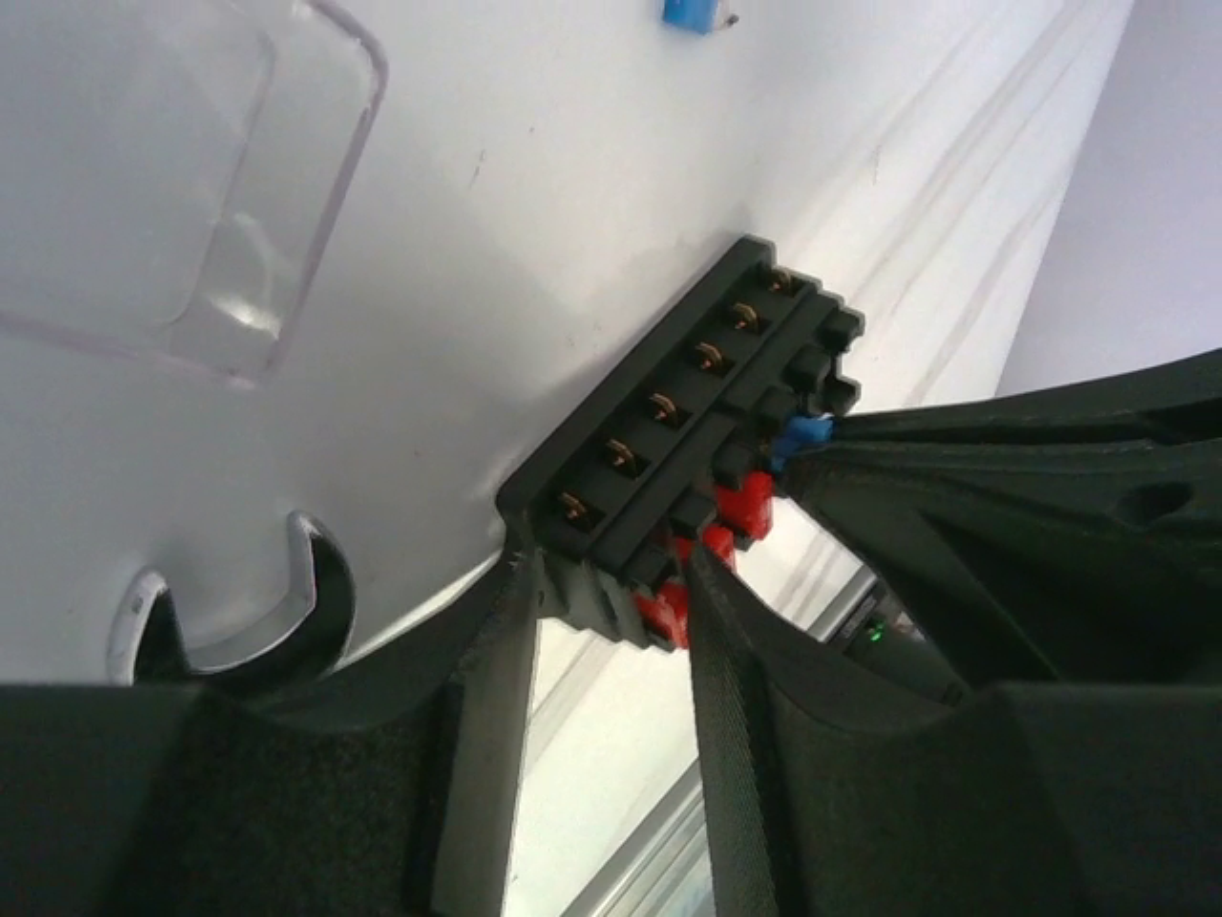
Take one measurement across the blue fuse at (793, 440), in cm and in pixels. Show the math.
Real size ≈ 1.5 cm
Opposite edges: (772, 454), (830, 416)
Size in pixels = √((830 - 772)² + (454 - 416)²) = 69 px
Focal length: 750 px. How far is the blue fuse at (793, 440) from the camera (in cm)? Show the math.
Distance from the camera = focal length × real size / size in pixels = 750 × 1.5 / 69 = 16.3 cm
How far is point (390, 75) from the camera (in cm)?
9.7
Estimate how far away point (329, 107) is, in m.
0.093
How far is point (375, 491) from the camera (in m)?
0.123
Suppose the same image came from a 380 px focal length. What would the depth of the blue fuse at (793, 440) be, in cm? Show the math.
Distance from the camera = focal length × real size / size in pixels = 380 × 1.5 / 69 = 8.3 cm
